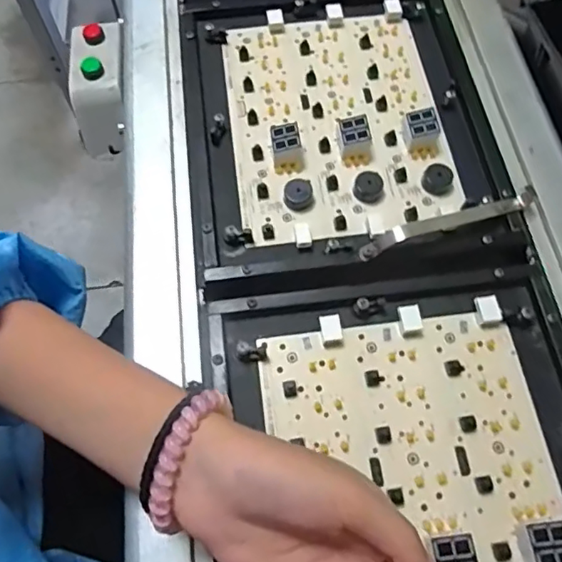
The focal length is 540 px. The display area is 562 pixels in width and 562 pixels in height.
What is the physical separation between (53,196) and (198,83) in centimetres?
96.6

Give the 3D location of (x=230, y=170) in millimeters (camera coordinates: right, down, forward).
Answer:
(-38, -84, 410)

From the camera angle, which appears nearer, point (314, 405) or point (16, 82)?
point (314, 405)

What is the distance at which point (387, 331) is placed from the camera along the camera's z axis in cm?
36.6

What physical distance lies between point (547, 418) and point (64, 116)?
1307mm

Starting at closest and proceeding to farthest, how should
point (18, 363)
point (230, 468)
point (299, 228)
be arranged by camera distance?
point (230, 468)
point (18, 363)
point (299, 228)

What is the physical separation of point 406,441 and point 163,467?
157 millimetres

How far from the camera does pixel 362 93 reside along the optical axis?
1.459ft

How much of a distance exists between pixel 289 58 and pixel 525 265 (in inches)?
10.02

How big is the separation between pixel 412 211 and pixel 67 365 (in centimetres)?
25.1

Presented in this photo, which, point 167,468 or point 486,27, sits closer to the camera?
point 167,468

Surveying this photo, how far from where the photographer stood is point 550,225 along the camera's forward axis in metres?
0.386

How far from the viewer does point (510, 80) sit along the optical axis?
0.432 m

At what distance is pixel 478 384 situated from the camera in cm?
35.4

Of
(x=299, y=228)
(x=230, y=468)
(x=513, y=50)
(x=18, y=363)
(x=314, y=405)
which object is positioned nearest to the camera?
(x=230, y=468)

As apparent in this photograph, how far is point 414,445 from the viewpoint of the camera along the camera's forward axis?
1.113 ft

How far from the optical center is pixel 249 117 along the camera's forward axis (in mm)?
427

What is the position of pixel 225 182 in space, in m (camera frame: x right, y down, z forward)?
(-0.042, -0.075, 0.406)

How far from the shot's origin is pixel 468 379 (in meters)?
0.355

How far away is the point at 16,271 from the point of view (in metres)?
0.339

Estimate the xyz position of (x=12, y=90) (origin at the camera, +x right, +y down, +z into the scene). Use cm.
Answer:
(-69.4, -49.2, 137.0)

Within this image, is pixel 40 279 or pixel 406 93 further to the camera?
pixel 406 93

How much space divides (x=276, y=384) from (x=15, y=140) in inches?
49.36
